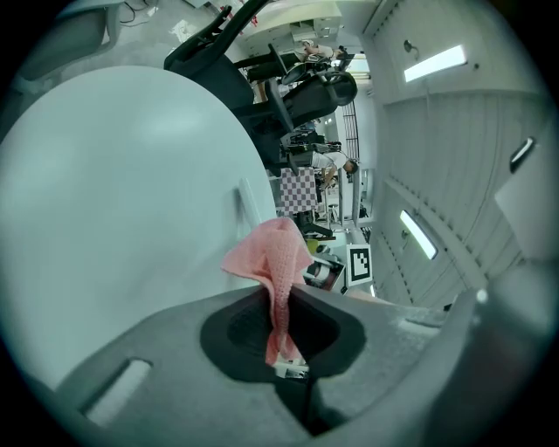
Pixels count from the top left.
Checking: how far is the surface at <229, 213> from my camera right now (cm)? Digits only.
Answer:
19.9
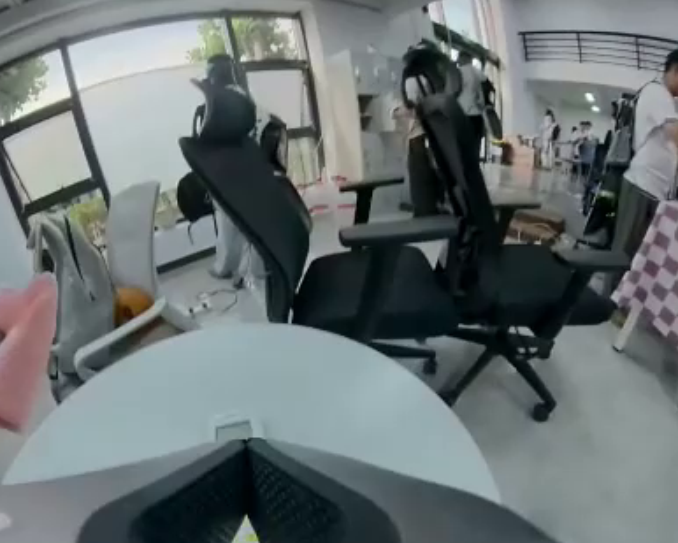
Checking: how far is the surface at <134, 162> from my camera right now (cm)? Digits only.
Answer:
204.3
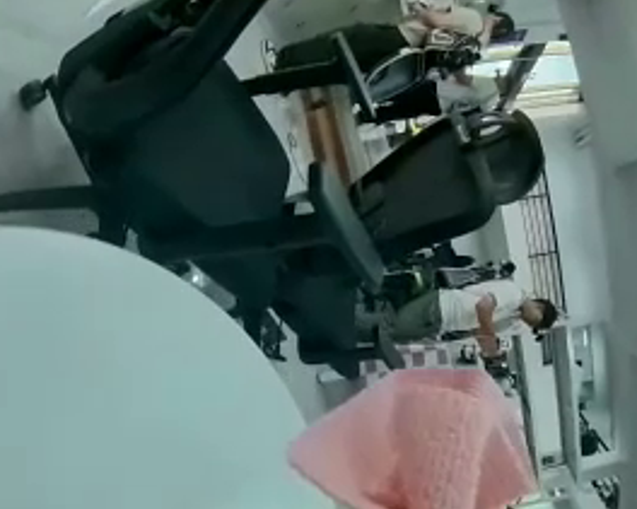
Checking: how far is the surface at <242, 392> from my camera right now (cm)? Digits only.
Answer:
27.4
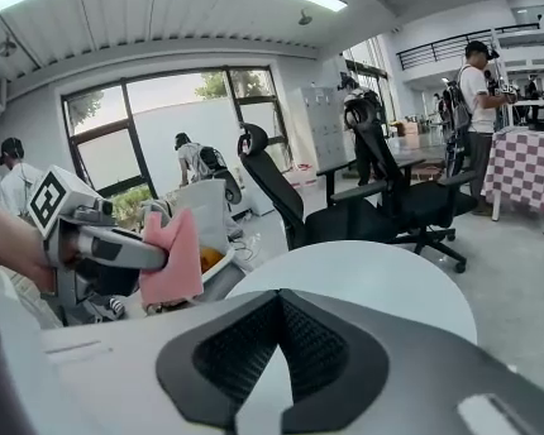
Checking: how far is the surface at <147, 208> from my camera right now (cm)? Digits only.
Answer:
68.8
